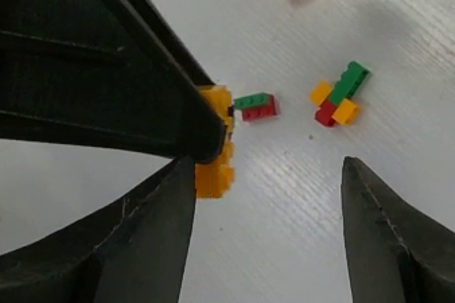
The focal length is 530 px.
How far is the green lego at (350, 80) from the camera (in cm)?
35.0
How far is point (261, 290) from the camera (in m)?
0.38
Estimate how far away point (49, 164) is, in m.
0.47
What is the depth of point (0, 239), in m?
0.48
